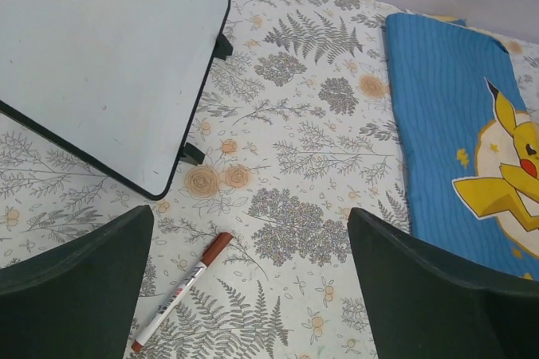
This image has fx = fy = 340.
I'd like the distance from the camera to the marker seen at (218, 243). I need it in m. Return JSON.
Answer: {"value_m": 0.362}
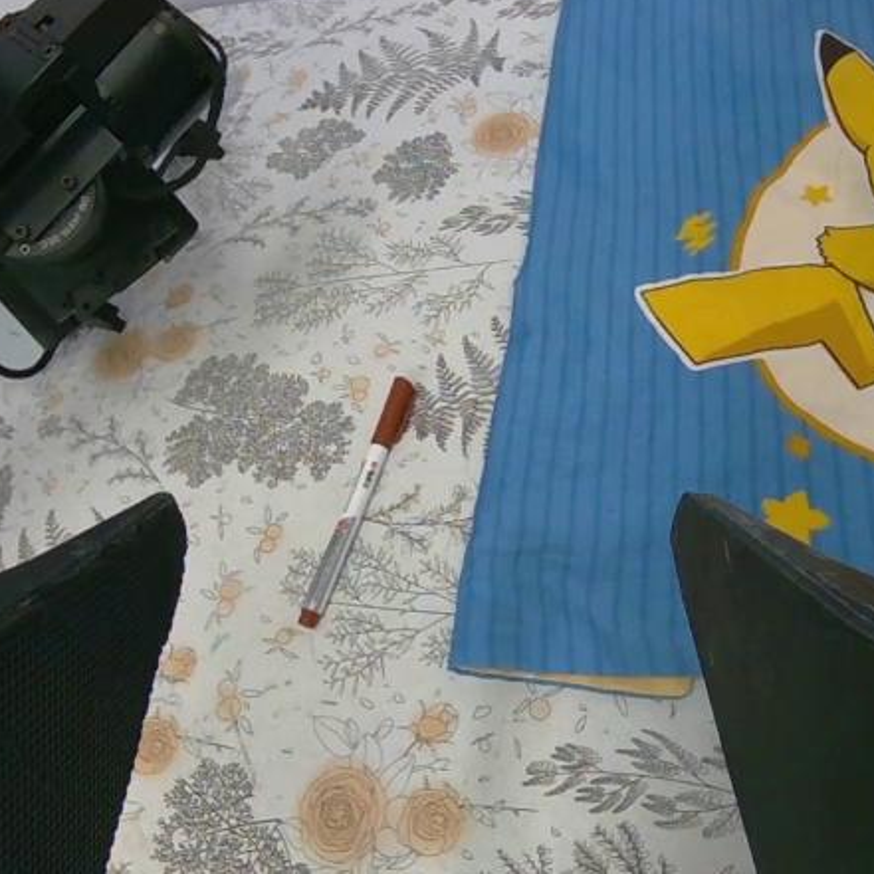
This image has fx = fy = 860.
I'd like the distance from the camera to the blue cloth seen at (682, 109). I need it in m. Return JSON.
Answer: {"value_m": 0.507}
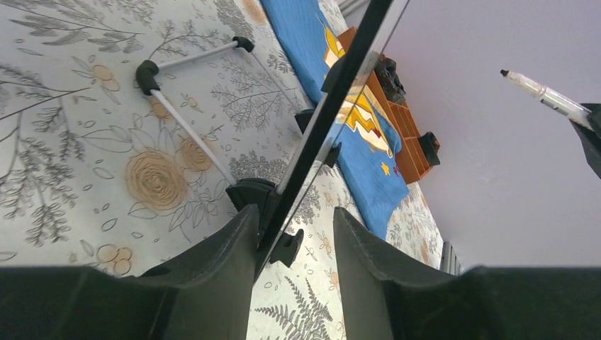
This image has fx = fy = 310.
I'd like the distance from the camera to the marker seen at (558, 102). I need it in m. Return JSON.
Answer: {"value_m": 0.207}
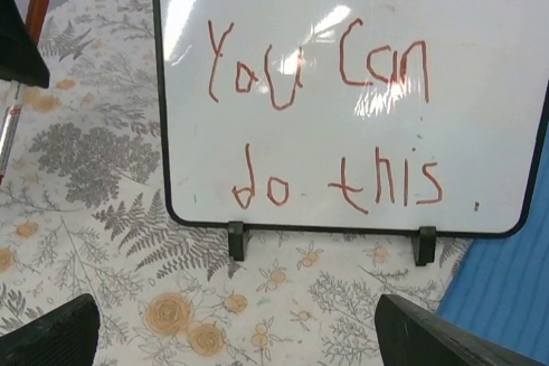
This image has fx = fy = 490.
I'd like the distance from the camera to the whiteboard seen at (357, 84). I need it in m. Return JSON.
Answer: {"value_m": 0.367}
